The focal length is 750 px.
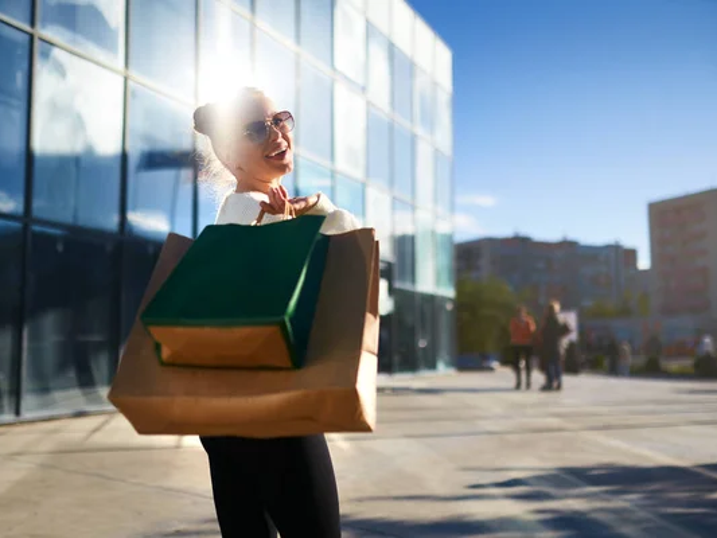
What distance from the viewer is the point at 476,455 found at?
19.9ft

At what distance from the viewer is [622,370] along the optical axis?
29.2m

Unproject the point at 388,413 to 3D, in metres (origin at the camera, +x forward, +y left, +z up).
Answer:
(9.87, -0.39, -1.91)

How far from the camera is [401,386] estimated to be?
1649 centimetres

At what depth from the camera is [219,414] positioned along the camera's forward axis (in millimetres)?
1466

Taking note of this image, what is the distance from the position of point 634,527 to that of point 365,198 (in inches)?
631

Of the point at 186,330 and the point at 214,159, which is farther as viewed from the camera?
the point at 214,159

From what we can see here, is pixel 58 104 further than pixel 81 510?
Yes

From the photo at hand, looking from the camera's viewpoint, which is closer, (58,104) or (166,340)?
(166,340)

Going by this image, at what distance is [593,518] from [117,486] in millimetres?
2908

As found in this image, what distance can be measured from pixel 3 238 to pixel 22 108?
1.69m

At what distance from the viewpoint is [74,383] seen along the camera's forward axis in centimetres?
983

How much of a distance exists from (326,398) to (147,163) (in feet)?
34.6

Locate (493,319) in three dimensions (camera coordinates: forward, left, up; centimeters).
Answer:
(5104, -920, -345)

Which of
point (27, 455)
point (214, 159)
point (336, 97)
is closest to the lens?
point (214, 159)

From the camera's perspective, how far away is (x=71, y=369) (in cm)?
983

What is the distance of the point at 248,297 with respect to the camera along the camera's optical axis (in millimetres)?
1415

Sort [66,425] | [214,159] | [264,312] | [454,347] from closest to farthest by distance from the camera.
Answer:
[264,312] → [214,159] → [66,425] → [454,347]

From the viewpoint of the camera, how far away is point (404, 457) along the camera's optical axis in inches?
233

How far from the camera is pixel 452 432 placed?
7672mm

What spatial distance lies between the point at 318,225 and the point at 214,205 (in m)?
0.96

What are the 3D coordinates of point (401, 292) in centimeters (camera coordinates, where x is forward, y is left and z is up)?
(2122, -122, -67)

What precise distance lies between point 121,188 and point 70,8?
2.52 meters
